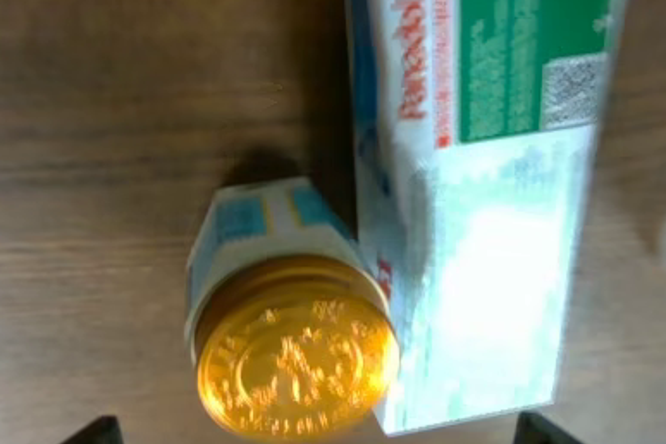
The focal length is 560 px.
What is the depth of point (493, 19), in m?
0.102
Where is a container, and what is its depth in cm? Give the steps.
Location: (293, 346)
Opposite edges: (187, 333), (379, 288)
Span in the image = √((379 − 187)² + (333 − 288)²) = 197 px
Real span ≈ 3.6 cm
Distance from the camera = focal length × real span ÷ span in the image = 560 × 3.6 ÷ 197 = 10.2 cm
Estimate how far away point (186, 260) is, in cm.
14.7
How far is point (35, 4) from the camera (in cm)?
11.3
